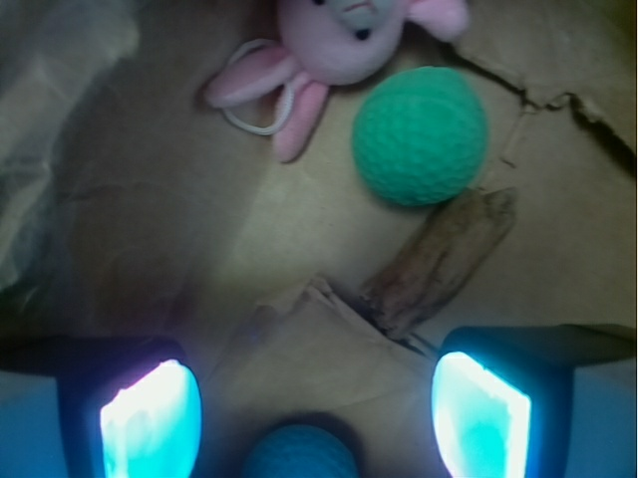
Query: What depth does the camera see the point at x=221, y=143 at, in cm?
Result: That's 11.0 centimeters.
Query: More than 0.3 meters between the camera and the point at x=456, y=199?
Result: No
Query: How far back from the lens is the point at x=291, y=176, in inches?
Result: 4.6 inches from the camera.
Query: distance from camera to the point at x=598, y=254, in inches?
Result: About 4.6 inches from the camera.
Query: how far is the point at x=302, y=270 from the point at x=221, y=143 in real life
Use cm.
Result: It's about 5.2 centimeters.
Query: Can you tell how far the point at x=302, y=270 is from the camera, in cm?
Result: Estimated at 12.0 centimeters.
